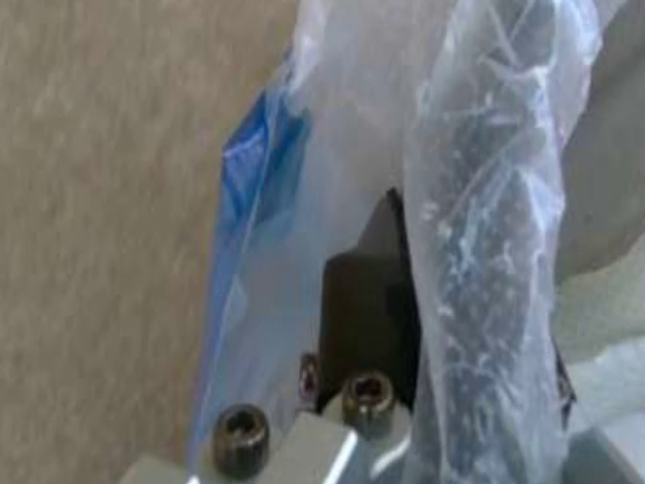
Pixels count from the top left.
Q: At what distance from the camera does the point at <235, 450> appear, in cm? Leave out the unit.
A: 10
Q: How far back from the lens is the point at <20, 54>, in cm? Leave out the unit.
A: 40
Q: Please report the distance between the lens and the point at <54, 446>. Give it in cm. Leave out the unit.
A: 35
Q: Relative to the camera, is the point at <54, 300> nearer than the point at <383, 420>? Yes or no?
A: No.
